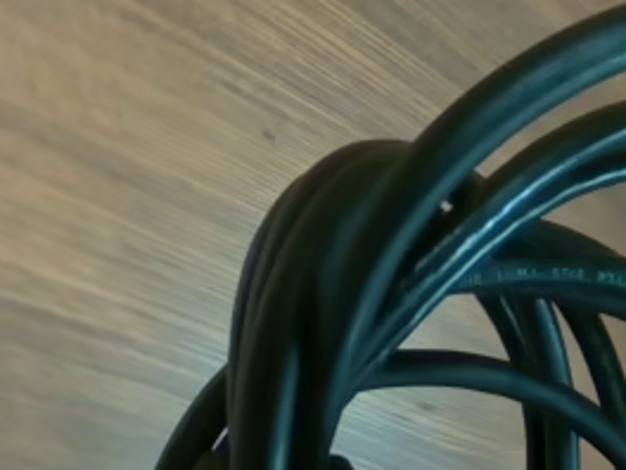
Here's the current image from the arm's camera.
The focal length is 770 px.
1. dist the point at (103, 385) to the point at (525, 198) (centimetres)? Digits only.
21.4
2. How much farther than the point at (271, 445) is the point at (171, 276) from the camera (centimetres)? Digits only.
20.2
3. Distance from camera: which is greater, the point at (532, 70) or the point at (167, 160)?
point at (167, 160)
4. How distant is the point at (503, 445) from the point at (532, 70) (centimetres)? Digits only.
33.9
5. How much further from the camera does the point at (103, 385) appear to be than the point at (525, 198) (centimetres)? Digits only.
17.5
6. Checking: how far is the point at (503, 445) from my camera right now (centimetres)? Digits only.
40.5
